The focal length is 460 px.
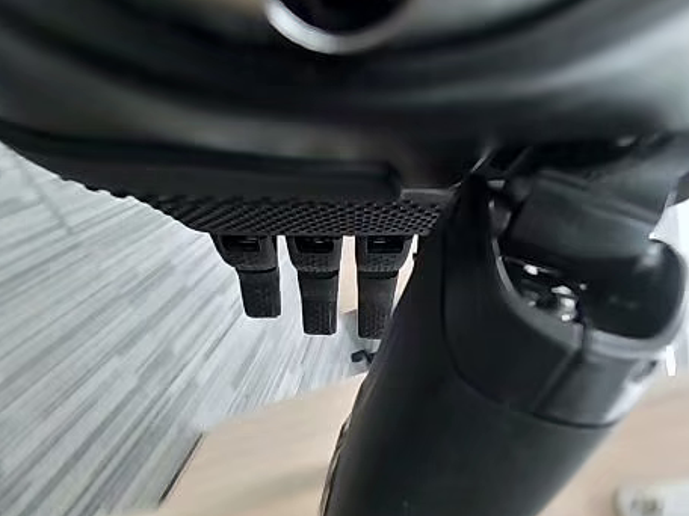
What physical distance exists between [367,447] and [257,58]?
0.056 m

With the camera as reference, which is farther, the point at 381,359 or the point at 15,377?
the point at 15,377

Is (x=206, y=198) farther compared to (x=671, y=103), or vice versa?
(x=206, y=198)

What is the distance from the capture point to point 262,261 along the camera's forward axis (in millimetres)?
145

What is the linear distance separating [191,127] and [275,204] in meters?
0.023

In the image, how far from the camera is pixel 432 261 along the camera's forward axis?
6.1 centimetres

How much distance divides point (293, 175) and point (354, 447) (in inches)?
1.77

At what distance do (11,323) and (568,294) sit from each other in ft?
3.122

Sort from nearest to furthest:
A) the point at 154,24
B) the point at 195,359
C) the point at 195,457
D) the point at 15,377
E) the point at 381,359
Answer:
the point at 154,24, the point at 381,359, the point at 15,377, the point at 195,457, the point at 195,359

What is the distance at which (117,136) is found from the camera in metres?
0.058

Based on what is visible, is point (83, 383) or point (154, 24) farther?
point (83, 383)

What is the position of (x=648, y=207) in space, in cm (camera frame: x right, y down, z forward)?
(3.7, -0.6, 5.6)

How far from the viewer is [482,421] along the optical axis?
0.191 ft

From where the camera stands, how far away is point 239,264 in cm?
14.6

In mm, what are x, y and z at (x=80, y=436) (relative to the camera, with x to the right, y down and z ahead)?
(-471, 321, 809)

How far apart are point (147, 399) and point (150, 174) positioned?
102.9 centimetres

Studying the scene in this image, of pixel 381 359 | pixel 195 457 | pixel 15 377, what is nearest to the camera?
pixel 381 359

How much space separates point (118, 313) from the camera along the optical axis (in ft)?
3.235

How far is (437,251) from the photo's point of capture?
6.0cm

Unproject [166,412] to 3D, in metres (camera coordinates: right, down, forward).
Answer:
(-0.388, 0.340, 0.987)

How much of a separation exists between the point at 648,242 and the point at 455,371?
2.9 centimetres

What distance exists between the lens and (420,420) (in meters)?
0.063

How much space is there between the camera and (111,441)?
33.56 inches
